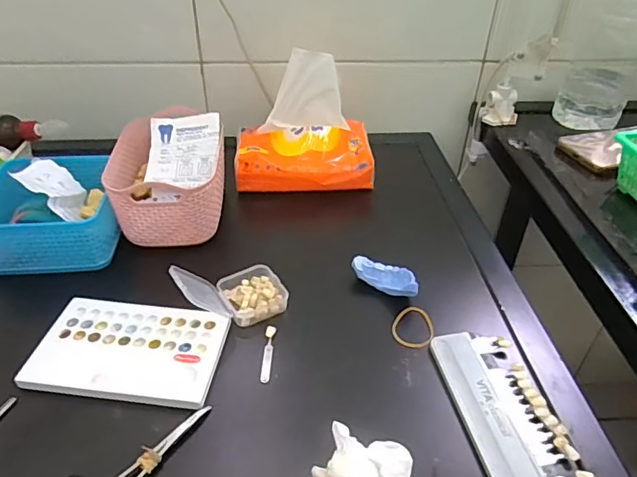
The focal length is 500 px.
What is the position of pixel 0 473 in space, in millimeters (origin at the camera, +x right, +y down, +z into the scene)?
(-227, 168, 355)

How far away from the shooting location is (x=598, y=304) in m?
0.440

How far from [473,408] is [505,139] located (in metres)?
0.390

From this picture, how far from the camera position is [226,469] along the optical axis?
665 mm

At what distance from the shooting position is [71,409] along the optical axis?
1.272 ft

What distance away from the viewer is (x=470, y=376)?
1.352ft

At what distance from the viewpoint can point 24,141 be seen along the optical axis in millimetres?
593

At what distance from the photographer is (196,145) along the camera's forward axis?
58.5cm

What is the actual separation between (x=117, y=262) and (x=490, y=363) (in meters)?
0.410

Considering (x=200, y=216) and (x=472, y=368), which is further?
(x=200, y=216)

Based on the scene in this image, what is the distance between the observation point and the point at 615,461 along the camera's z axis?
362mm

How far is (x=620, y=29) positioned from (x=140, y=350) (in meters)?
0.651

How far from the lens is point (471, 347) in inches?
17.18

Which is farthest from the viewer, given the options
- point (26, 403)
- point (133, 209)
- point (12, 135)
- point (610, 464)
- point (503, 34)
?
point (503, 34)

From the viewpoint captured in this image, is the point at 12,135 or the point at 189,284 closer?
the point at 189,284

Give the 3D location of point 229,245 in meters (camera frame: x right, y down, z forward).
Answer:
(-0.118, 0.010, 0.657)

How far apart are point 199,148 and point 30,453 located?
1.143ft

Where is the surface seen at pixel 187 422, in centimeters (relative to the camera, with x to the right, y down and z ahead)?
(-10.0, 14.1, 38.0)

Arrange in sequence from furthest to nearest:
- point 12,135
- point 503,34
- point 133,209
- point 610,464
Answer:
point 503,34, point 12,135, point 133,209, point 610,464

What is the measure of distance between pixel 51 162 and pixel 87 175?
0.128ft

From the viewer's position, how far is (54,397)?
1.298 feet

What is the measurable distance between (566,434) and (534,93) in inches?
19.69

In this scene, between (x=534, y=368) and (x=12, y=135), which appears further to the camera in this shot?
(x=12, y=135)
